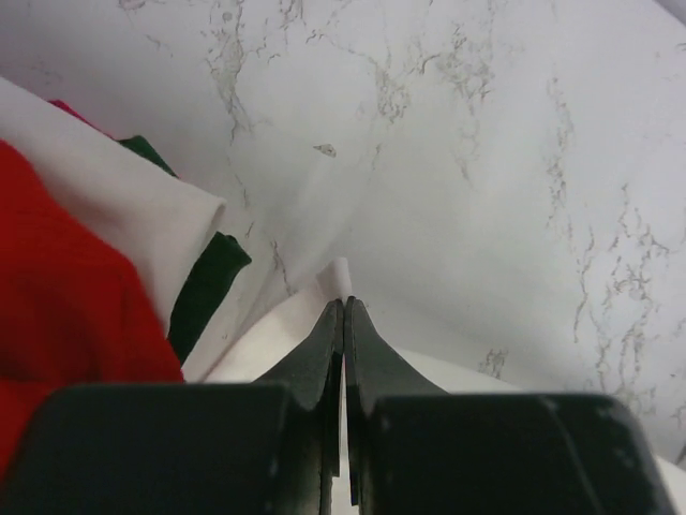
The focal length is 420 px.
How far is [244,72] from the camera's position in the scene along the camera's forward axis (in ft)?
0.669

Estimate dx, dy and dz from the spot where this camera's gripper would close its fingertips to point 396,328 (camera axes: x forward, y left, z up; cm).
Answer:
(8.0, -2.7, -1.9)

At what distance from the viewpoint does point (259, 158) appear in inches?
8.22

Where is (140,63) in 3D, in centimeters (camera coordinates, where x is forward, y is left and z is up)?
(19.5, 9.8, 9.2)

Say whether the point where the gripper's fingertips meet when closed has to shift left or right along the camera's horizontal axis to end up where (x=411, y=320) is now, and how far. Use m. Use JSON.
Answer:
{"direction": "right", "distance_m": 0.036}

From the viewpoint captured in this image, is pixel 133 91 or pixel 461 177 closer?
pixel 133 91

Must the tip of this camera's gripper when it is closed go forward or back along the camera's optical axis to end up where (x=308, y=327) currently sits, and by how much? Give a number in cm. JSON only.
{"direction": "forward", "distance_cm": 7.0}

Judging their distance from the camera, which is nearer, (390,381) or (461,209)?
(390,381)

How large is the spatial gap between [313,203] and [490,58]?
12.4 cm

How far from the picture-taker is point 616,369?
25.7 cm

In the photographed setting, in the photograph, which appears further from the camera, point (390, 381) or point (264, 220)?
point (264, 220)

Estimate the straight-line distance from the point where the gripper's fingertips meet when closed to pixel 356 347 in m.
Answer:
0.050

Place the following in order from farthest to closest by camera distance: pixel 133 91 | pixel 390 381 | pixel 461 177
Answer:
pixel 461 177, pixel 133 91, pixel 390 381

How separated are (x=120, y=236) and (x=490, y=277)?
0.194 meters

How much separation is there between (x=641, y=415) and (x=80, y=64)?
0.369 metres

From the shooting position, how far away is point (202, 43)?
0.199 metres

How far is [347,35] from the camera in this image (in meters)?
0.211

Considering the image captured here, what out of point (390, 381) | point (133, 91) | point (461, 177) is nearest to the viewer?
point (390, 381)

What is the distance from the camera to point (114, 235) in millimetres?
94

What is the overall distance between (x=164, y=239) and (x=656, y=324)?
0.950 ft

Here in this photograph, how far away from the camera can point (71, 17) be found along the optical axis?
0.619 ft

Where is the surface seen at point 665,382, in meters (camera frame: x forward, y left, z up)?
(0.265, -0.201, -0.079)

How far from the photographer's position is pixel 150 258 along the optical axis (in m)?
0.094

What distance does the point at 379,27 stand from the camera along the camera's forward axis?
0.700 ft

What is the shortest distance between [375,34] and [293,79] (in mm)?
49

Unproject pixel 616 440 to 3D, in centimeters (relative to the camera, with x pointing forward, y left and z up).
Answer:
(3.2, -2.1, -1.4)

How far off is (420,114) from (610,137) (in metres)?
0.116
